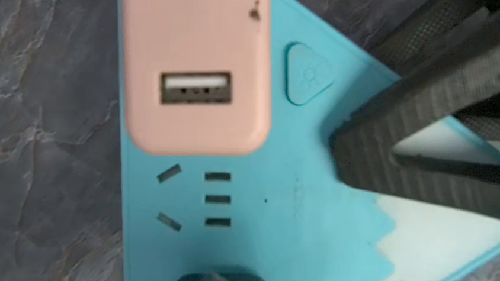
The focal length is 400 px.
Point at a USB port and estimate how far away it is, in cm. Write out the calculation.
Pixel: (194, 87)
Endpoints: (160, 88), (230, 88)
Apparent span = 230 - 160 = 70 px
Real span: about 1.2 cm
Depth = focal length * real span / apparent span = 400 * 1.2 / 70 = 6.9 cm
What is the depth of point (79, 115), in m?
0.15
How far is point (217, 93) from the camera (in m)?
0.07
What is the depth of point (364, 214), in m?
0.11
